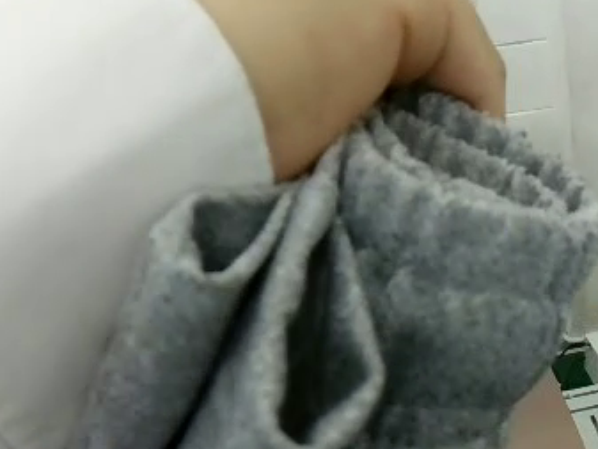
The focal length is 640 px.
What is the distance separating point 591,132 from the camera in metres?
1.611

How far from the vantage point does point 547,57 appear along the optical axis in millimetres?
1560

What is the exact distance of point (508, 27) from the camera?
154.8 cm

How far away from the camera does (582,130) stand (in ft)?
5.289

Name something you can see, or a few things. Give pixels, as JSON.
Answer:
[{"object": "grey cloth", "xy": [421, 315]}]

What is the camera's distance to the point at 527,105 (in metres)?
1.611

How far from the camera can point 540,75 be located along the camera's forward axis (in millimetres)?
1577

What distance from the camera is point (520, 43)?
5.115 ft
